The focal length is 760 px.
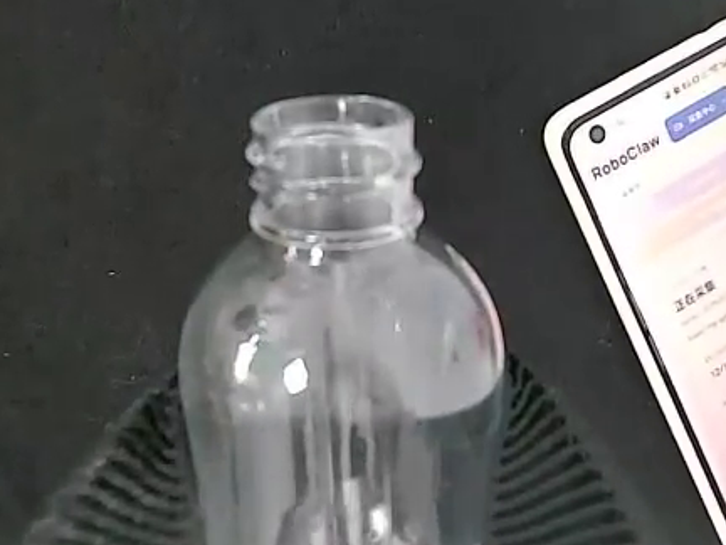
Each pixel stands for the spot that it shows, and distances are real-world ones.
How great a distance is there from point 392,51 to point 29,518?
0.149m

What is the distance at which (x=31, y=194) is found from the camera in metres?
0.186

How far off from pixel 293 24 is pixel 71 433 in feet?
0.380

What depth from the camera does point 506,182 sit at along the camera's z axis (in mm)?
207

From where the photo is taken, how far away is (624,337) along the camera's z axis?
21.8cm

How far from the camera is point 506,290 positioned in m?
0.210

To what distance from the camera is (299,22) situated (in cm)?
19.4

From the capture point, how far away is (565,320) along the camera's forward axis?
214mm

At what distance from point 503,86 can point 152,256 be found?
0.102 meters

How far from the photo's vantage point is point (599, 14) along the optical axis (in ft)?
0.682

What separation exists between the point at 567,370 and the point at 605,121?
0.070m

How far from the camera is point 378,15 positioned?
0.646 ft

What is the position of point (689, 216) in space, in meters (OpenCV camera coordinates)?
(0.093, -0.016, 0.213)

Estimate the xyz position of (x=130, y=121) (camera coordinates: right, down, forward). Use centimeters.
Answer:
(-5.7, -3.7, 18.9)

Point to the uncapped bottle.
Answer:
(336, 295)
